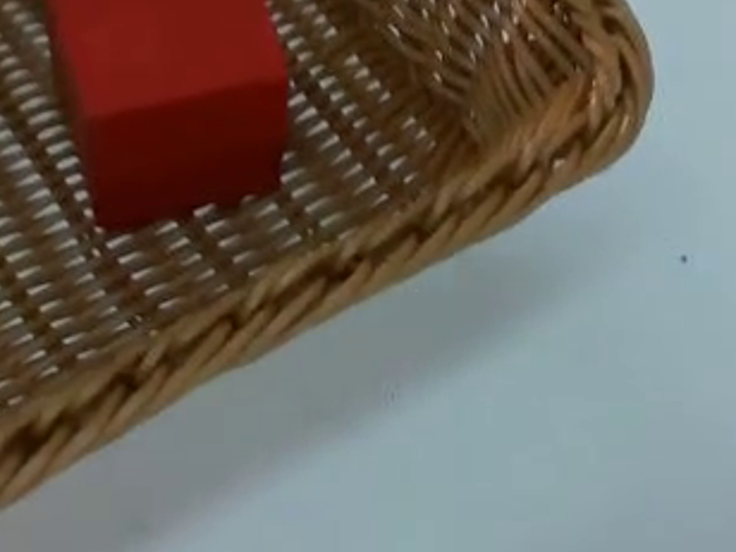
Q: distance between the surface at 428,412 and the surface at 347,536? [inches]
2.3 in
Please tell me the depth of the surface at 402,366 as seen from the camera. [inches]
21.0 in
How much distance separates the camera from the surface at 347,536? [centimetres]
49.2 cm
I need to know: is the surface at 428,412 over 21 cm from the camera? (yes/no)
Yes
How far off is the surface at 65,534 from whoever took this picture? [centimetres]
47.8 cm
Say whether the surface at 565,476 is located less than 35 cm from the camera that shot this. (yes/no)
No
